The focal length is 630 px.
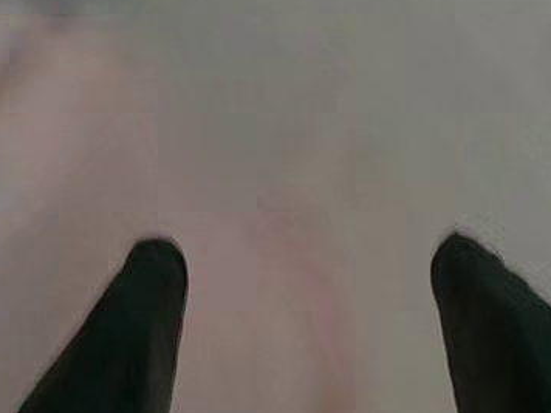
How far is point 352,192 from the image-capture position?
406 mm

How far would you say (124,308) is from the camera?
79 millimetres

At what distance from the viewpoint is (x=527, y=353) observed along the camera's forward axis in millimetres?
74

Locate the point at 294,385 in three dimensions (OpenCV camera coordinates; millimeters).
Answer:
(9, 85, 303)

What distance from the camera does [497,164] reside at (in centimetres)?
39.7

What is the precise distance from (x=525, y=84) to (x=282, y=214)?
7.91 inches

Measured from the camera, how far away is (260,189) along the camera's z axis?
1.395 feet

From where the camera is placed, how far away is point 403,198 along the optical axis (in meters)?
0.39

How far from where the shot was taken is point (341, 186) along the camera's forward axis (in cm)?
41.3

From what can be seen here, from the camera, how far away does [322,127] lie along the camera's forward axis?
465mm

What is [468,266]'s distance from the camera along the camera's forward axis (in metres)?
0.10

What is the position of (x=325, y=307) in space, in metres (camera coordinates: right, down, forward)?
(0.027, 0.053, 0.338)

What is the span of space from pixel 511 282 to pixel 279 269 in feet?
0.92

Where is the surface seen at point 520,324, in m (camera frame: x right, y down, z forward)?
(0.030, 0.014, 0.078)
